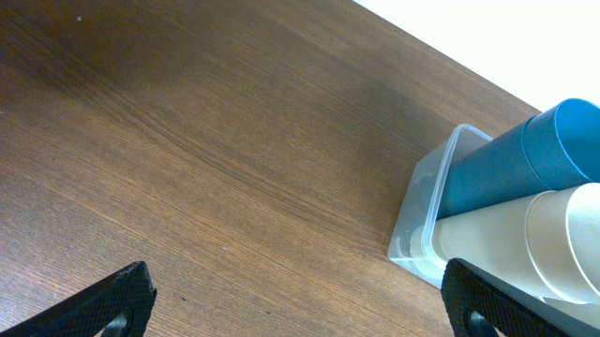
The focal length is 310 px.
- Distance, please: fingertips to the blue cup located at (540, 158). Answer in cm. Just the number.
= 27.7
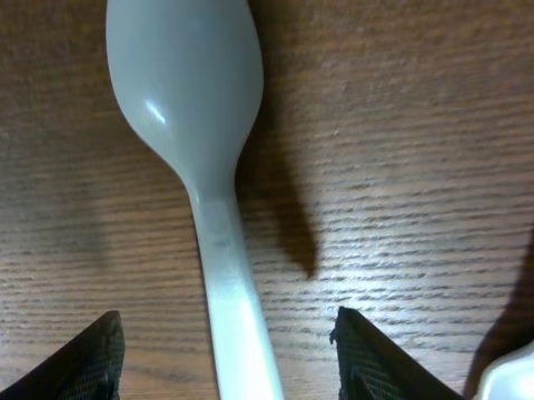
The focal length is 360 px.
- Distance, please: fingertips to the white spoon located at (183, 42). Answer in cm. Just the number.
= 7.0
